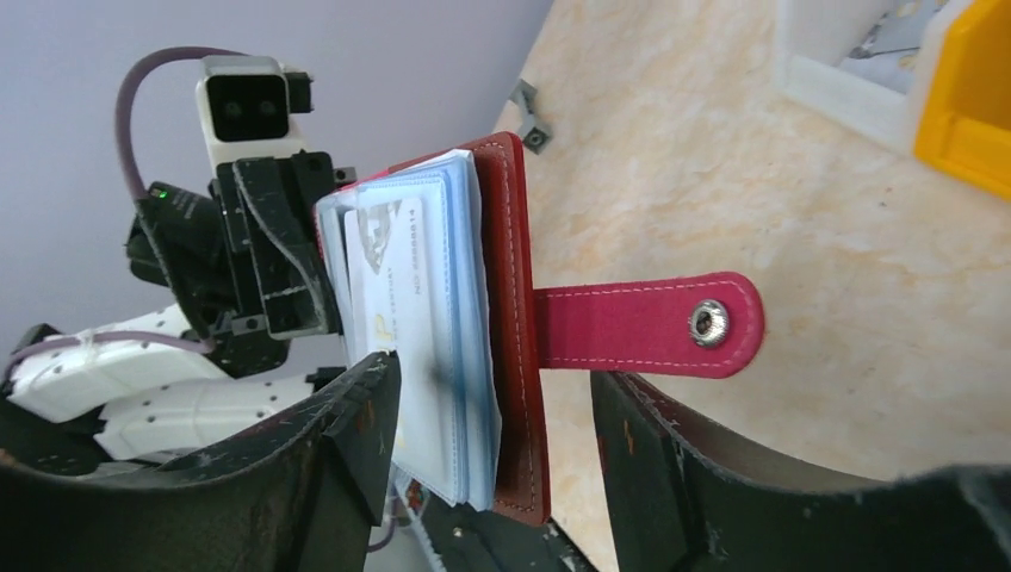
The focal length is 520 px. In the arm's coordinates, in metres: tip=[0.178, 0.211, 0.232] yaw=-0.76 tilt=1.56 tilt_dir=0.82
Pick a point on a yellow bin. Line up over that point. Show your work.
Yellow bin: pixel (963, 136)
Where the gripper would land: (492, 360)
Error right in the image ≈ 0.127 m
Error up in the image ≈ 0.125 m
Image right, in the arm's axes = (cos(yaw), sin(yaw)) = (cos(-0.76), sin(-0.76)) = (0.725, -0.689)
Image up, in the arm's axes = (-sin(yaw), cos(yaw)) = (0.689, 0.725)
Move = error right * image right + error up * image up = 0.127 * (0.725, -0.689) + 0.125 * (0.689, 0.725) = (0.178, 0.003) m
Goal = tip + move = (0.178, 0.211) + (0.178, 0.003) = (0.356, 0.214) m
Length of the move = sqrt(0.178^2 + 0.003^2) = 0.178 m
Lined up before moving (within 0.02 m)? 0.178 >= 0.02, so no
